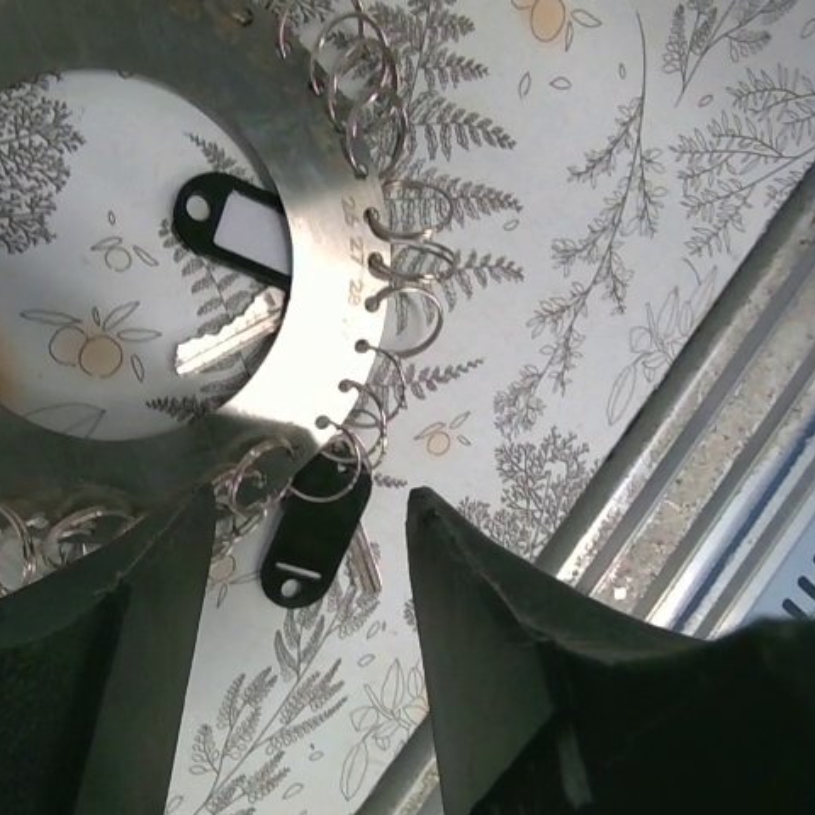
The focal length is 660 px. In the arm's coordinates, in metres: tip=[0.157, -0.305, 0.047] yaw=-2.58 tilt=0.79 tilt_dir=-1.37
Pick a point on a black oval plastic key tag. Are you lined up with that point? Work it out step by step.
Black oval plastic key tag: at (311, 539)
Where the gripper would land, going straight down: (261, 466)
Gap right in the image ≈ 0.014 m
Gap up in the image ≈ -0.022 m
Image right, in the arm's axes = (cos(yaw), sin(yaw)) = (cos(-2.58), sin(-2.58)) = (-0.846, -0.533)
Image up, in the arm's axes = (-sin(yaw), cos(yaw)) = (0.533, -0.846)
Move = gap right · image right + gap up · image up = 0.014 · (-0.846, -0.533) + (-0.022) · (0.533, -0.846) = (-0.024, 0.011) m
Target = tip + move = (0.157, -0.305) + (-0.024, 0.011) = (0.133, -0.294) m
Distance to move = √((-0.024)² + 0.011²) = 0.026 m
Lined up (within 0.02 m)? 0.026 ≥ 0.02, so no
